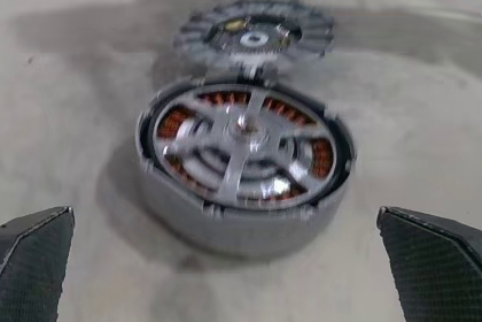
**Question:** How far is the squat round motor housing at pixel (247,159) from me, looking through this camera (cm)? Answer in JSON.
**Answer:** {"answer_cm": 19.8}

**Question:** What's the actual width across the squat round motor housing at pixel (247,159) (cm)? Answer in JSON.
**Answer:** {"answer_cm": 9.0}

